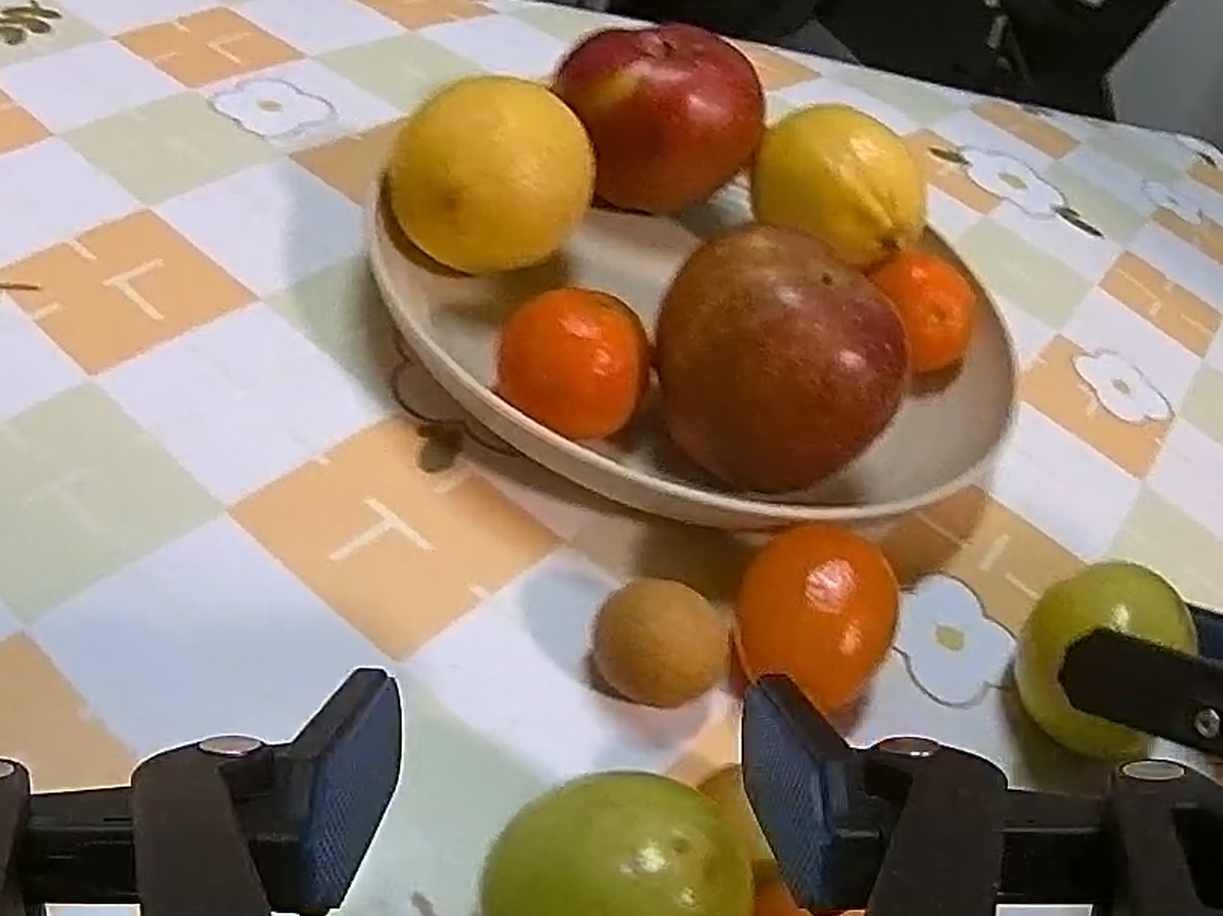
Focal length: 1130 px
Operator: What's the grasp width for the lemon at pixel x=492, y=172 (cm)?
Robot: Around 5.6 cm, I'd say.
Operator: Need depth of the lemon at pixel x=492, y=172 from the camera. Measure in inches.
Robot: Looks like 11.5 in.
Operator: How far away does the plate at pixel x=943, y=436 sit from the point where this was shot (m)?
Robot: Roughly 0.310 m.
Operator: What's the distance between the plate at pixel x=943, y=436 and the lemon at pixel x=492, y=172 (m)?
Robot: It's about 0.146 m.
